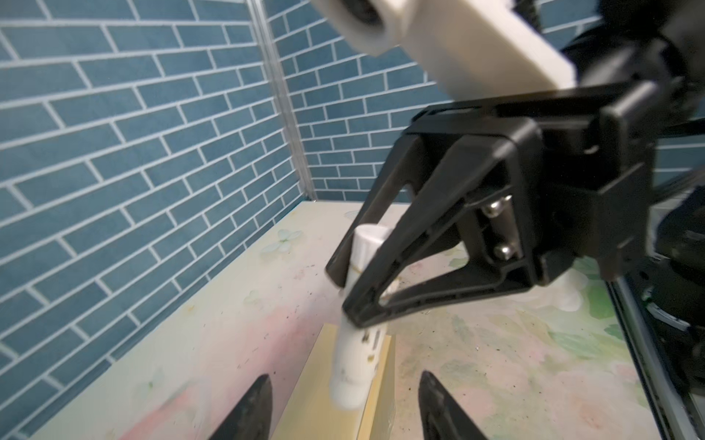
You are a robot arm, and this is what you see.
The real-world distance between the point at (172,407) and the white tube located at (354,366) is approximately 37.7 cm.
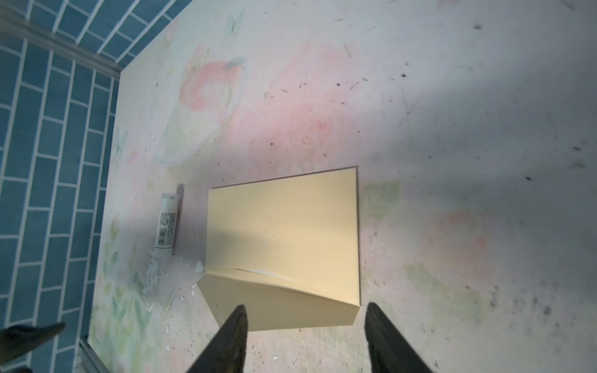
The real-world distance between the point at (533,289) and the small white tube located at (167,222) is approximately 41.3 cm.
